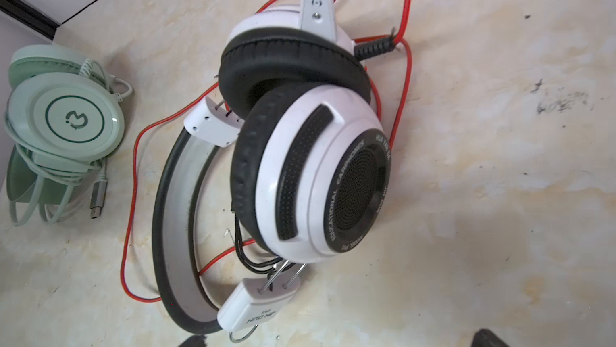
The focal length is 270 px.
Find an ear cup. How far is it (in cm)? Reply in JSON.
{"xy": [270, 56], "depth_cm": 14.6}
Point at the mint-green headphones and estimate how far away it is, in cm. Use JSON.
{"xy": [63, 113], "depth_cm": 31.5}
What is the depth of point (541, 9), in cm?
18.7
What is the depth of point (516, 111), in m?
0.18
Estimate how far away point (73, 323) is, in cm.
31.6
